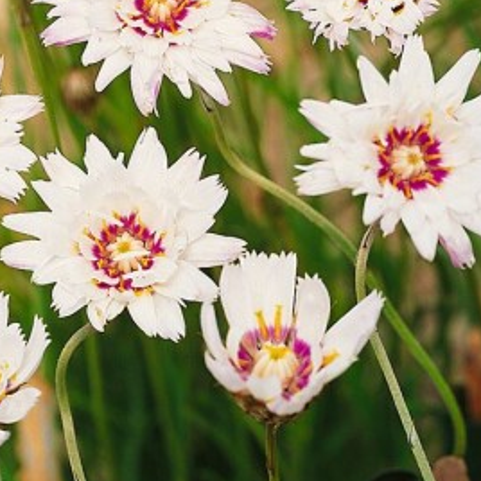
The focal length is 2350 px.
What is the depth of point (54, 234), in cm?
41.1
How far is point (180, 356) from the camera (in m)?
0.594
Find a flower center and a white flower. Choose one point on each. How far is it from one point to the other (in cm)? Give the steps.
Flower center: at (275, 354), depth ~ 39.9 cm
White flower: at (124, 236), depth ~ 41.4 cm
Gap in the image plane ~ 3.2 cm
Depth gap = 41.4 - 39.9 = 1.5 cm
Distance = sqrt(gap in the image plane**2 + depth gap**2) = sqrt(3.2**2 + 1.5**2) = 3.5 cm
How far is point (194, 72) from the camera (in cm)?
40.8
